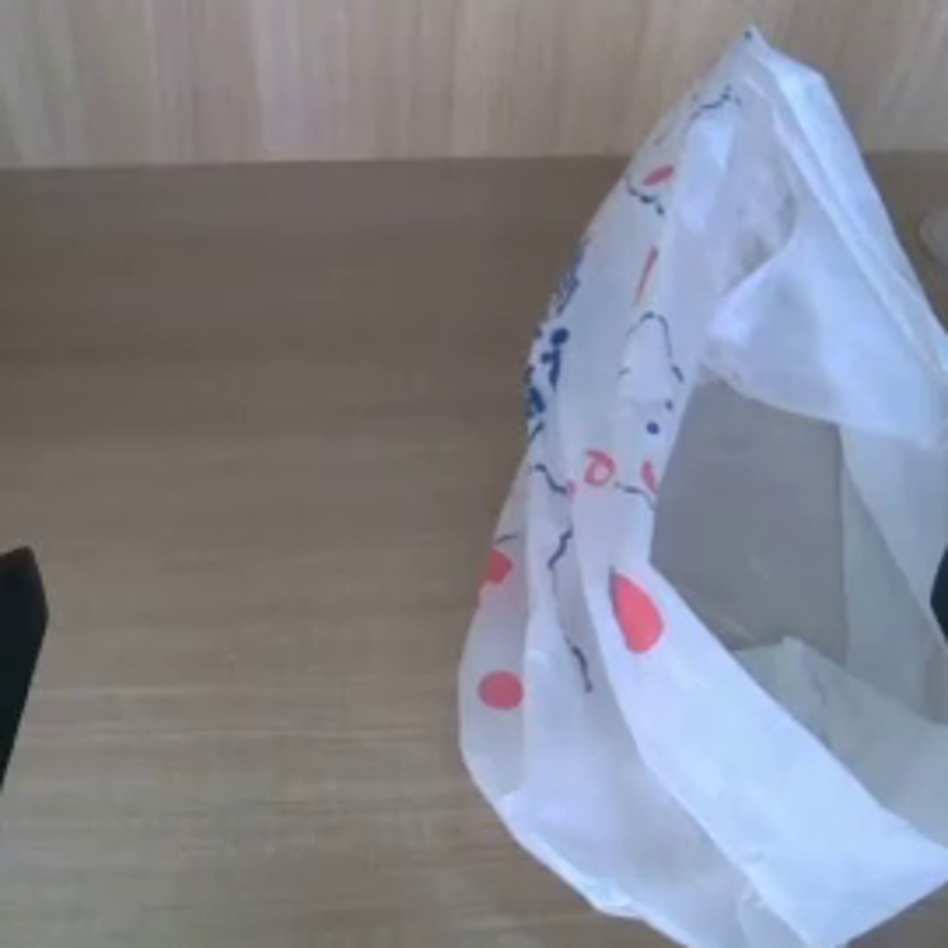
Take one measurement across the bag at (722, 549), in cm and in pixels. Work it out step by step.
Actual size ≈ 24.9 cm
Edge pixels: (560, 288), (933, 888)
Size in pixels = √((933 - 560)² + (888 - 288)²) = 706 px
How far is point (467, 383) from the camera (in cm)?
52.9
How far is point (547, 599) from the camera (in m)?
0.395
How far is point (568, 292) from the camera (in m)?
0.449
